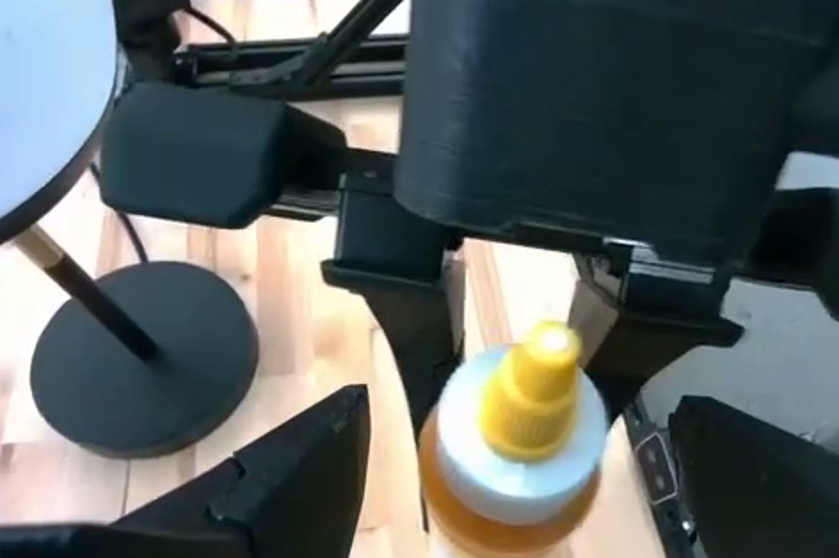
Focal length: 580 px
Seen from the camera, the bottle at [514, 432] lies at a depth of 8.5 cm.
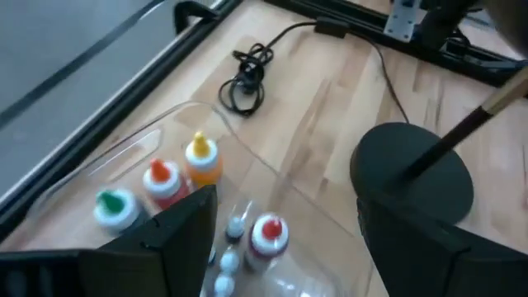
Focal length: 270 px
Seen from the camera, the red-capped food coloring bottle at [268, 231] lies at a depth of 20.2 cm.
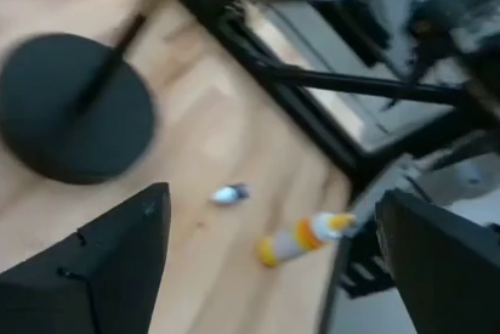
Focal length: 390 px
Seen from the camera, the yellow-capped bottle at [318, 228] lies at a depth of 39.1 cm.
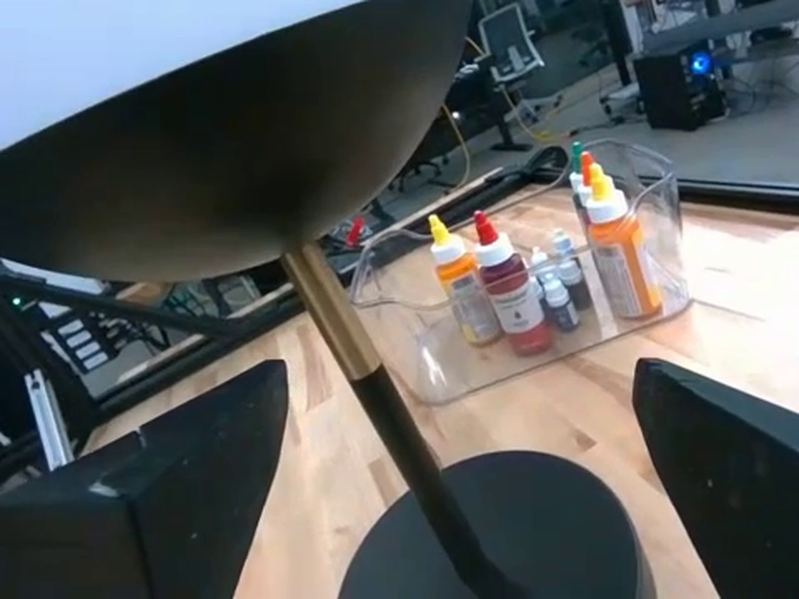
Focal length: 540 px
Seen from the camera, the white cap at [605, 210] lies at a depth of 38.8 cm.
